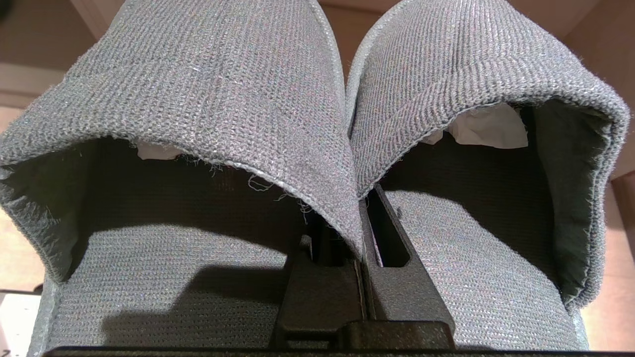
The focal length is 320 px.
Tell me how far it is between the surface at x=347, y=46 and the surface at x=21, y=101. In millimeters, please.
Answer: 833
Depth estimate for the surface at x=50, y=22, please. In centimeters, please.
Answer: 80.2
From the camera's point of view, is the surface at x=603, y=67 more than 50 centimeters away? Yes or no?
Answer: yes
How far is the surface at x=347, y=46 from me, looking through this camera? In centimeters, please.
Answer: 94.0
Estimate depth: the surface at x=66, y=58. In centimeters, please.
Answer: 76.4
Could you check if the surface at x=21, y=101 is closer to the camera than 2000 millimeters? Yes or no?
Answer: yes
